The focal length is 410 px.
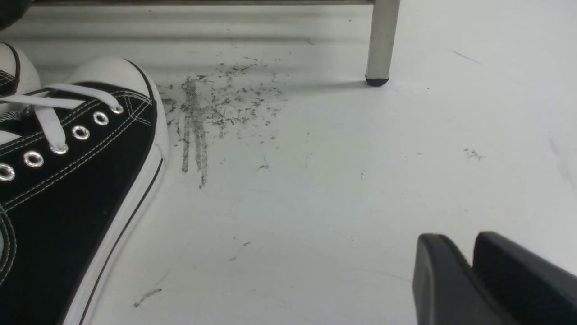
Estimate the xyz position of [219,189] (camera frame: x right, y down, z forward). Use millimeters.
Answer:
(-58, 15, 306)

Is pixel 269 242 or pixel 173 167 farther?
pixel 173 167

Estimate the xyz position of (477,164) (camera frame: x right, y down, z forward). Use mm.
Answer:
(137, -4, 312)

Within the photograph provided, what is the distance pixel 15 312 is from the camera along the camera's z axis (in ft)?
0.61

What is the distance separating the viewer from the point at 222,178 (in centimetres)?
31.4

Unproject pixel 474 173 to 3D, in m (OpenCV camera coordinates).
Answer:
(0.132, 0.003, 0.305)

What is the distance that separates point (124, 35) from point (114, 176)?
11.01 inches

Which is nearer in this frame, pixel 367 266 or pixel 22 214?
pixel 22 214

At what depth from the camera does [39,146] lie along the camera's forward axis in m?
0.24

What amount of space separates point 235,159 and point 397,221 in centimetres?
13.5

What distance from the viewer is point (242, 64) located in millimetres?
426

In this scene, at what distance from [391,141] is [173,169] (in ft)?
0.58

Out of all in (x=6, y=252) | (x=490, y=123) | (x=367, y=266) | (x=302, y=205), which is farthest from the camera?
(x=490, y=123)

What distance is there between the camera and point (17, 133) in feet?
0.78

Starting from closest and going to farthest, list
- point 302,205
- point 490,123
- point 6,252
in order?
point 6,252
point 302,205
point 490,123

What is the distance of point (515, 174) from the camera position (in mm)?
303

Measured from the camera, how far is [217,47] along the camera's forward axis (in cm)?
45.3

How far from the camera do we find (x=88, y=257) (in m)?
0.23

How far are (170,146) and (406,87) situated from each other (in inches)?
8.67

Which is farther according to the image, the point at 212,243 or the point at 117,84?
the point at 117,84

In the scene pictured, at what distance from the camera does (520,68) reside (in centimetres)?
39.6

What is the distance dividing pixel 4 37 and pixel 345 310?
20.37 inches

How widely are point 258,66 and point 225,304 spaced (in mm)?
259
